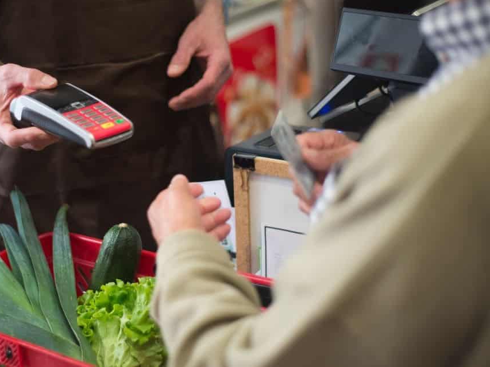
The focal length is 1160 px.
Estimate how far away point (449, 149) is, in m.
0.94
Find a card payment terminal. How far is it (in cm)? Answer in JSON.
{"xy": [71, 117], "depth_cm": 129.1}
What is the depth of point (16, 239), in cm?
140.8
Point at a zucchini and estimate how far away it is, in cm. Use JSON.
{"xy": [117, 256], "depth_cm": 135.0}
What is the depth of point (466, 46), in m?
0.98
